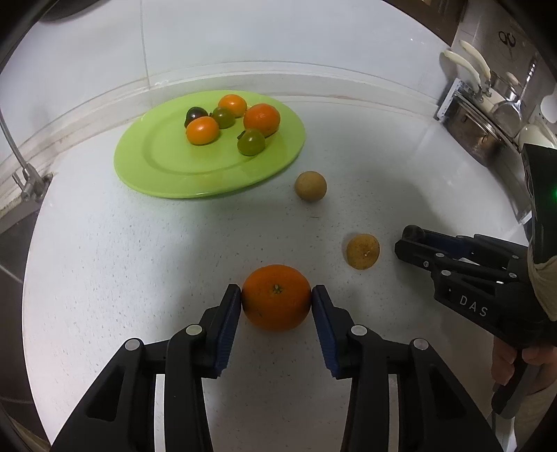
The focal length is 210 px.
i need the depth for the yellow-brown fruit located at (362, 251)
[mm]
The range from the camera to the yellow-brown fruit located at (362, 251) is 142 mm.

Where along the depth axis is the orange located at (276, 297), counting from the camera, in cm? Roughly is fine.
The orange located at (276, 297) has a depth from the camera of 10 cm.

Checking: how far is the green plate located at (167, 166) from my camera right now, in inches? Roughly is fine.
The z-distance from the camera to the green plate located at (167, 166) is 7 in.

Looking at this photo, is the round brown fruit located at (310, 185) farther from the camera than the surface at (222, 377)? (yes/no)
Yes

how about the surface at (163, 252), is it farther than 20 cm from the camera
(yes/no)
No

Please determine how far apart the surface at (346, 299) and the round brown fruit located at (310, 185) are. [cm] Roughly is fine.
The distance from the surface at (346, 299) to the round brown fruit located at (310, 185) is 9 cm.

